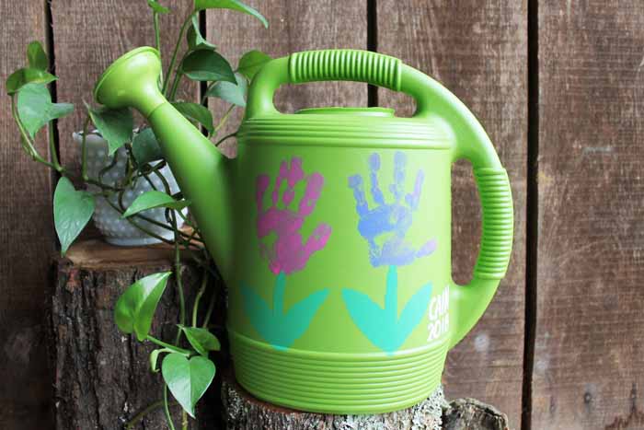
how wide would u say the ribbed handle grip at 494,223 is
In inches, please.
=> 1.1 inches.
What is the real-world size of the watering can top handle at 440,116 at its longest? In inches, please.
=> 10.4 inches.
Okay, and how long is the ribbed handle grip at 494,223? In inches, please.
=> 4.1 inches.
